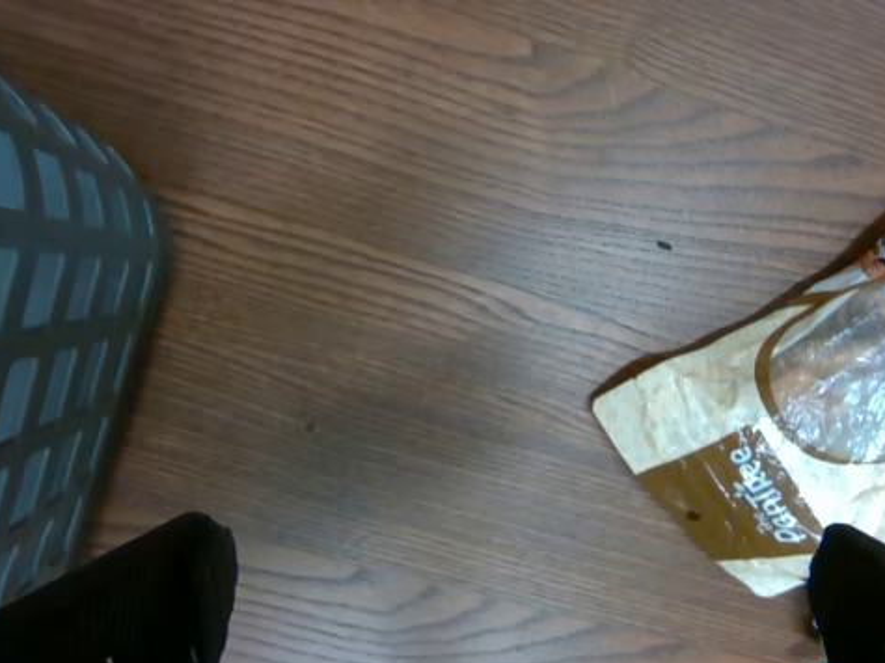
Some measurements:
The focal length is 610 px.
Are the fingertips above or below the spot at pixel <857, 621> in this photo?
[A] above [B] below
A

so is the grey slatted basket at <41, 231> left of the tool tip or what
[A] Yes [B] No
A

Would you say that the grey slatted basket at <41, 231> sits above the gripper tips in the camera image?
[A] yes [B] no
A

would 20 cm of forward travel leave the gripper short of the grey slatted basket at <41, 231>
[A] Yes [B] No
B

